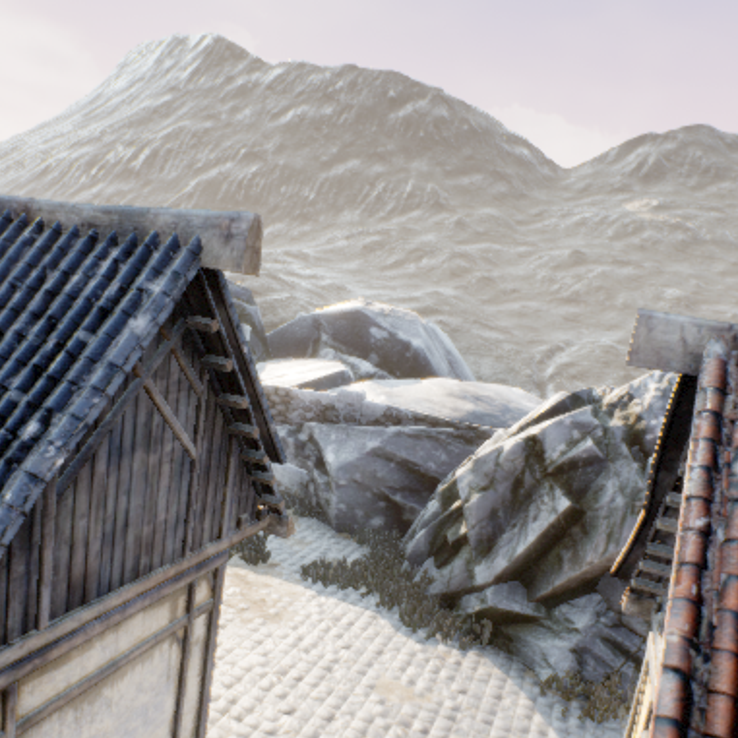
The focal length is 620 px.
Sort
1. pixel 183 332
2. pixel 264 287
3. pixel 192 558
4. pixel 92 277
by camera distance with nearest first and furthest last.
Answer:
pixel 92 277 → pixel 183 332 → pixel 192 558 → pixel 264 287

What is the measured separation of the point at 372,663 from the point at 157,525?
6.01 metres

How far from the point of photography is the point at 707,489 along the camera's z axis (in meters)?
3.37

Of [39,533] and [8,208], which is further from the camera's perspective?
[8,208]

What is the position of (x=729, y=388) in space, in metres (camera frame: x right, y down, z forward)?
(2.12, 0.13, 3.79)

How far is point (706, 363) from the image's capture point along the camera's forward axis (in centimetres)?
391

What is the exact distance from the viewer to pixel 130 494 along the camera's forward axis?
4790 mm

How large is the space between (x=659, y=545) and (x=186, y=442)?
434 centimetres

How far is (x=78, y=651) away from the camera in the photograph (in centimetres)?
446

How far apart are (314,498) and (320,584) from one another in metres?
4.14

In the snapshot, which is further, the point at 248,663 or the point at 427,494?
the point at 427,494

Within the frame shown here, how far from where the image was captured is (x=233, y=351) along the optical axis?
5250 millimetres

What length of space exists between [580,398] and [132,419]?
404 inches

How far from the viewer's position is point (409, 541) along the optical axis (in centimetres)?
1414

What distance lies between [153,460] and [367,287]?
5611 centimetres

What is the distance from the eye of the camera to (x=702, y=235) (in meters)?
79.4

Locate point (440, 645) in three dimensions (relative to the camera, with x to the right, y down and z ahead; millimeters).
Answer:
(1239, 4902, 10612)

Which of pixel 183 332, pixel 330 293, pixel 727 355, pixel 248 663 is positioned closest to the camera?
pixel 727 355

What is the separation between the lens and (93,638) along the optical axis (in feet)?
15.1

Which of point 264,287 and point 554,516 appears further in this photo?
point 264,287

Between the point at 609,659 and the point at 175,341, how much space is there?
9.15 m

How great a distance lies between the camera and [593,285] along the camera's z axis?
63.7m

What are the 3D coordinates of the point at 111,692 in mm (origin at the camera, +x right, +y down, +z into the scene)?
(-2169, 2722, 4889)
